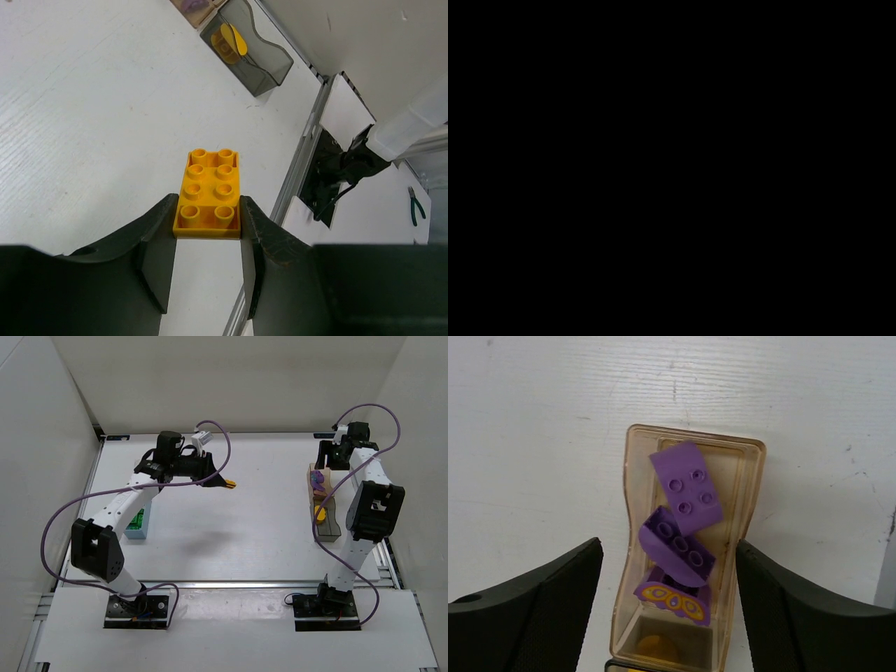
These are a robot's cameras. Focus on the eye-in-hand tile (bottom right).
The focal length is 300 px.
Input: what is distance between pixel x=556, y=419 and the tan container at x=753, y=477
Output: 16.6 cm
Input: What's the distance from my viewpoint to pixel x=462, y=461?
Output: 27.5 cm
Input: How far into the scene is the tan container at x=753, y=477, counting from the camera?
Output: 22.6 cm
